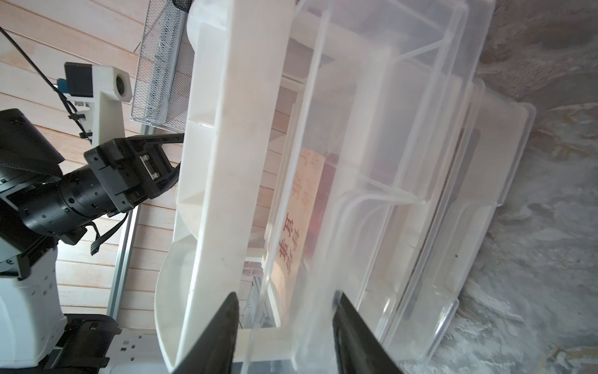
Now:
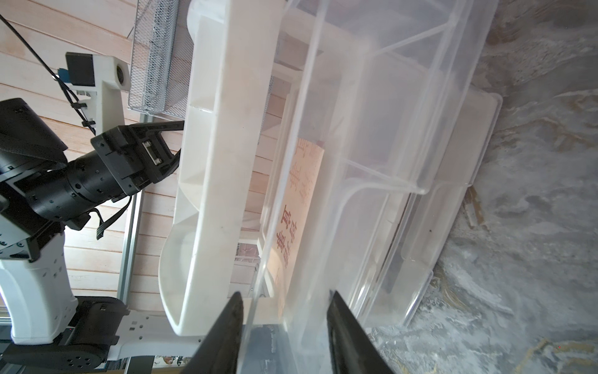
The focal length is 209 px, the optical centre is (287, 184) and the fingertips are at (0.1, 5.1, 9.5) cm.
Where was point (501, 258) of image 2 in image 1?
[508, 265]
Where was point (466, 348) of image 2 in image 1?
[478, 359]
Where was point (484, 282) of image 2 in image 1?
[491, 289]
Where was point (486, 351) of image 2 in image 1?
[499, 361]
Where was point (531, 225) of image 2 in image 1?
[535, 232]
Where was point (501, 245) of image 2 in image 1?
[507, 252]
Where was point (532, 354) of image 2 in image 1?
[545, 362]
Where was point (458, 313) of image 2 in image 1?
[467, 322]
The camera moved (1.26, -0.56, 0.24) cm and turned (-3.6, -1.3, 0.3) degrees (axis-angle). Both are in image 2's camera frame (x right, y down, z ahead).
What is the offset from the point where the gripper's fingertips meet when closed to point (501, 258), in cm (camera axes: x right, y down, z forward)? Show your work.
Match in image 1: (508, 265)
Lens distortion: small
Corrected for the turn = (508, 265) rotated by (3.6, 1.3, -0.3) degrees = (514, 251)
Shift in x = 514 − 501 = 13 px
Pixels from centre = 514 − 287 = 227 px
Depth = (focal length × move right − pixels from centre × move ahead) / shift = (209 × 1.26 − 227 × 0.24) / 13 = (263.34 − 54.48) / 13 = 208.86 / 13 = 16.1 cm
Right of the camera ≈ 16.6 cm
Down from the camera ≈ 5.3 cm
From the fingertips = (right, down, depth) − fingertips = (16.6, 5.3, 16.1) − (0.1, 5.1, 9.5) = (16.5, 0.2, 6.6) cm
If I closed now, would that point be between the fingertips? no
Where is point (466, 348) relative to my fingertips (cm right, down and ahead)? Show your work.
Match in image 1: (478, 359)
Lens distortion: small
Corrected for the turn = (478, 359) rotated by (3.6, 1.3, -0.3) degrees = (478, 340)
Shift in x = 478 − 466 = 12 px
Pixels from centre = 478 − 287 = 191 px
Depth = (focal length × move right − pixels from centre × move ahead) / shift = (209 × 1.26 − 191 × 0.24) / 12 = (263.34 − 45.84) / 12 = 217.5 / 12 = 18.1 cm
Right of the camera ≈ 15.6 cm
Down from the camera ≈ 13.3 cm
From the fingertips = (right, down, depth) − fingertips = (15.6, 13.3, 18.1) − (0.1, 5.1, 9.5) = (15.5, 8.2, 8.6) cm
If I closed now, would that point be between the fingertips? no
